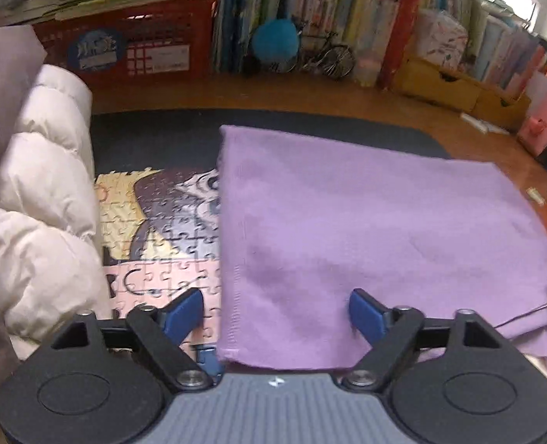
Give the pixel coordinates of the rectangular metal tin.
There isn't a rectangular metal tin in this view.

dist the dark mat at [153, 136] to the spot at [210, 216]?
Approximately 13.2 cm.

Where in the image do you see the purple garment, and how far from the camera (in centimetres)?
[374, 237], 19.1 cm

